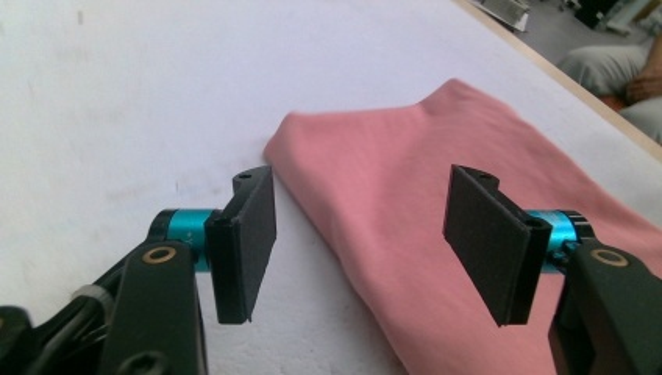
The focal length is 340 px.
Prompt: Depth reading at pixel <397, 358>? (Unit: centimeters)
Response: 14.4cm.

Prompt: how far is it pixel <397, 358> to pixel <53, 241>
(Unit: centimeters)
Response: 14.5cm.

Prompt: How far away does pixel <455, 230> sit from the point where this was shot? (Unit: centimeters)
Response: 10.1cm.

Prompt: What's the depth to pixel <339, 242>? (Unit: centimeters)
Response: 15.9cm.

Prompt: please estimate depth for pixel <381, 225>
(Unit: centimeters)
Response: 17.0cm.

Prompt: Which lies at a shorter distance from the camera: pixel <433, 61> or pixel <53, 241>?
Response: Pixel <53, 241>.

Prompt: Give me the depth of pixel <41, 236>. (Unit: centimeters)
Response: 12.9cm.

